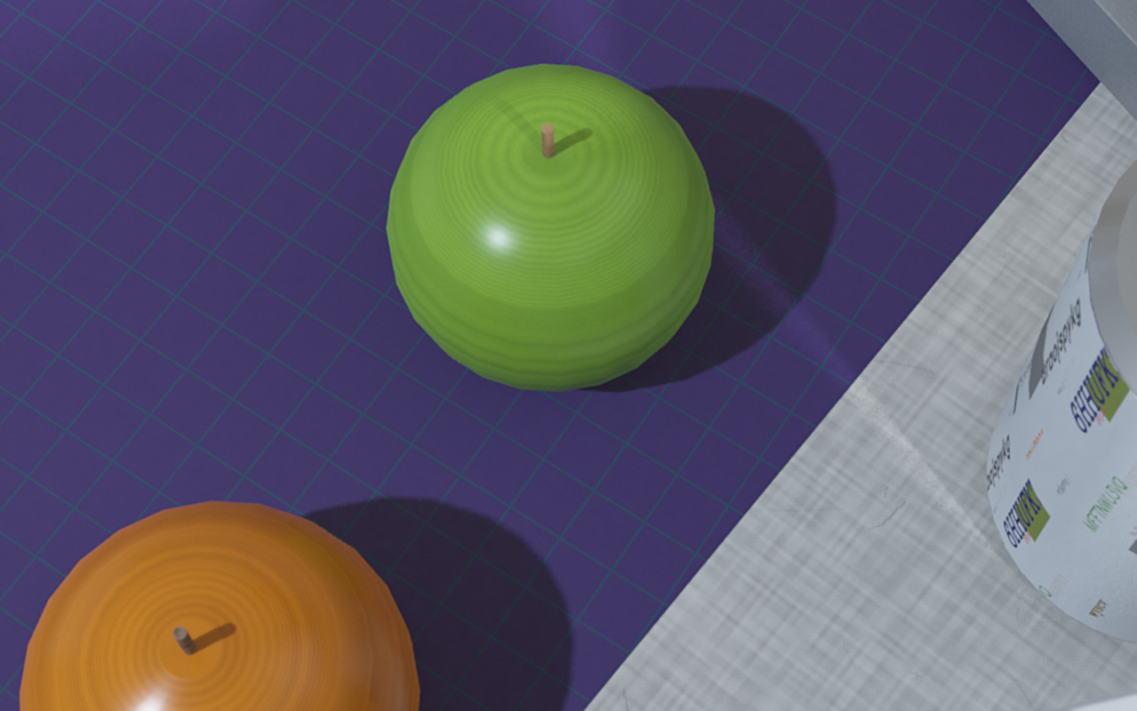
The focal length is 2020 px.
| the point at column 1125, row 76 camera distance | 49.0 cm. |
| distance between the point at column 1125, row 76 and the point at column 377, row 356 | 19.3 cm. |
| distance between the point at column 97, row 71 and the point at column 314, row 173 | 6.3 cm. |
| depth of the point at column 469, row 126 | 42.6 cm. |
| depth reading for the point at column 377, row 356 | 47.3 cm. |
